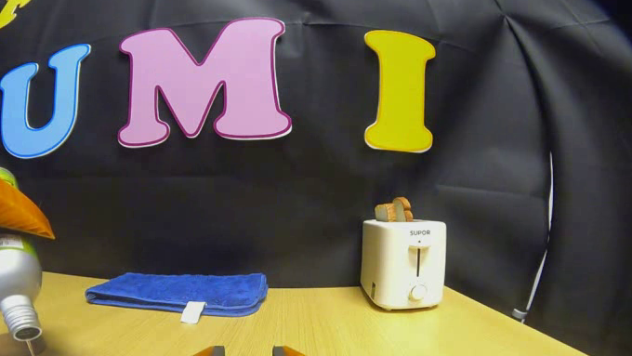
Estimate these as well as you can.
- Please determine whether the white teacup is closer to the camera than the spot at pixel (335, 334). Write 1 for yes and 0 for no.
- I don't see any white teacup in this image.
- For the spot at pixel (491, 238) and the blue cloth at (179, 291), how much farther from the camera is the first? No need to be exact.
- 10 centimetres.
